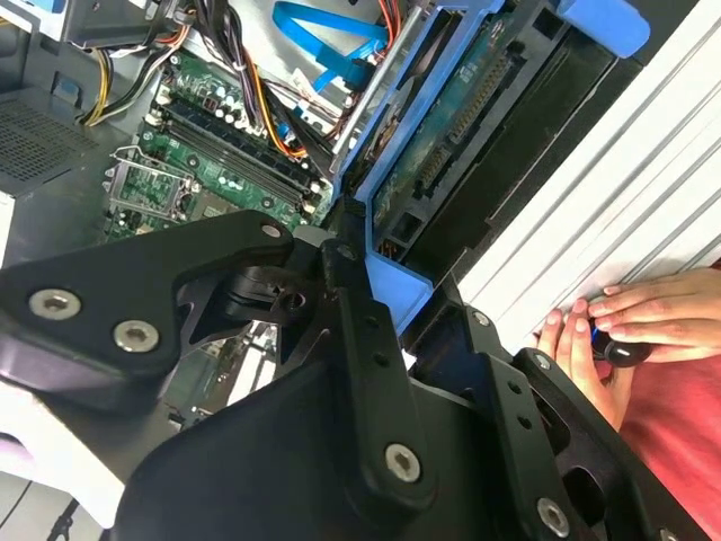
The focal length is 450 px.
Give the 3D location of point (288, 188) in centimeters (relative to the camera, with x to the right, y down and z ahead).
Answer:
(-6.3, -7.1, 40.4)

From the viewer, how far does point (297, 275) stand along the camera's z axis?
0.11m

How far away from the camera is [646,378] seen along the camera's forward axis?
610mm

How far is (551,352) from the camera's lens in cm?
48.3

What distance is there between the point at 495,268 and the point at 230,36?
324 millimetres

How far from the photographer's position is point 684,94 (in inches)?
14.68

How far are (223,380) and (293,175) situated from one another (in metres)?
0.21

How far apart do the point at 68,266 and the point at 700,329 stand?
1.590 feet

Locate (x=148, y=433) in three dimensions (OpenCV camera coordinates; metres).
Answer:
(-0.032, 0.025, 0.067)

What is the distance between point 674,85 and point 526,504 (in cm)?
42.9

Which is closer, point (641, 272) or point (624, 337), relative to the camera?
point (624, 337)

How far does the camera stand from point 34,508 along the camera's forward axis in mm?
1196

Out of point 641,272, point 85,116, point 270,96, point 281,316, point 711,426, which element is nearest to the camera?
point 281,316

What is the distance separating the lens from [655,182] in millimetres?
411

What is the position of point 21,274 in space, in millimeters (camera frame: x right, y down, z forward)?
(-52, 1, 67)

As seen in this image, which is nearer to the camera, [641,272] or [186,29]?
[186,29]

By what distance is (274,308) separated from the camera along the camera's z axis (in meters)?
0.11

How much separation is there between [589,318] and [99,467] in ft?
1.60

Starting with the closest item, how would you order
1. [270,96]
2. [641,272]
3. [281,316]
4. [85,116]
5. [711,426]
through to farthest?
[281,316] → [270,96] → [85,116] → [641,272] → [711,426]

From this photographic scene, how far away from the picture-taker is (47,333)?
0.202ft

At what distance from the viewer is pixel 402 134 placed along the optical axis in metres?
0.15

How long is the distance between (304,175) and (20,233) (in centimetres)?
21.4

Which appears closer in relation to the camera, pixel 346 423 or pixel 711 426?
pixel 346 423
